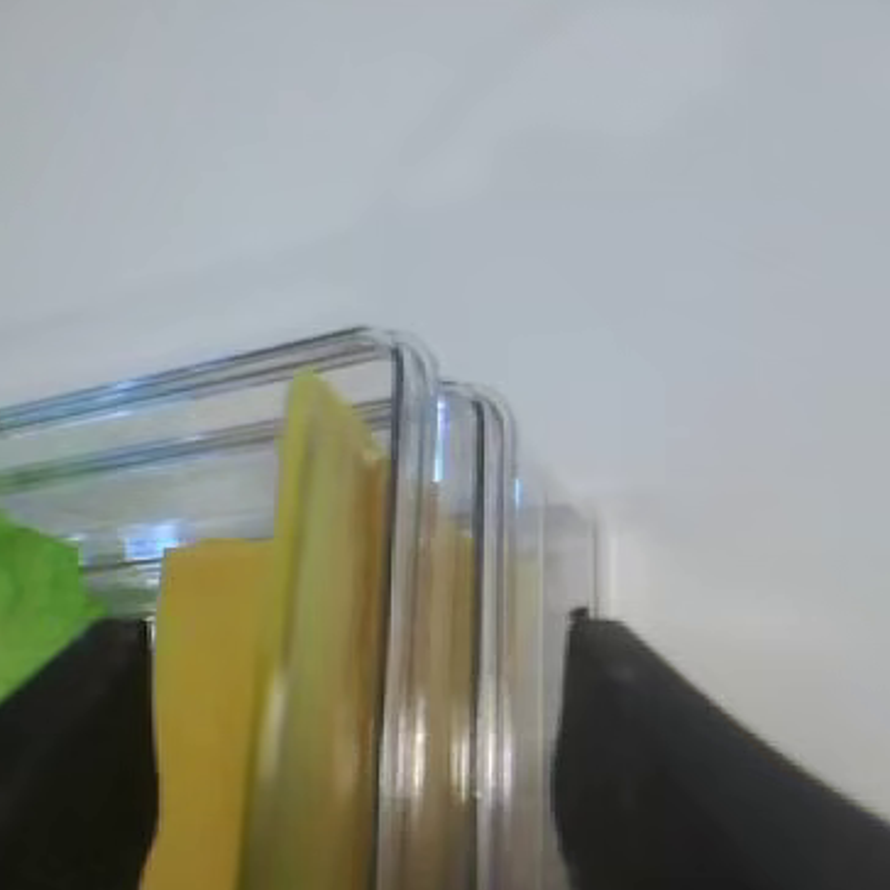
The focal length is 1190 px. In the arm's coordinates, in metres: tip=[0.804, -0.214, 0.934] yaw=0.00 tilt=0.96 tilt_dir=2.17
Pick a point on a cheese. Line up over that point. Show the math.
Cheese: at (316, 720)
Where the gripper would land: (729, 789)
Gap right in the image ≈ -0.014 m
Gap up in the image ≈ 0.001 m
Image right, in the arm's axes = (cos(yaw), sin(yaw)) = (cos(0.00), sin(0.00)) = (1.000, 0.000)
Image up, in the arm's axes = (-sin(yaw), cos(yaw)) = (0.000, 1.000)
Move = gap right × image right + gap up × image up = -0.014 × (1.000, 0.000) + 0.001 × (0.000, 1.000) = (-0.014, 0.001) m
Goal = tip + move = (0.804, -0.214) + (-0.014, 0.001) = (0.790, -0.213) m
Distance to move = √((-0.014)² + 0.001²) = 0.014 m
Lined up to begin with (within 0.02 m)? 0.014 < 0.02, so yes
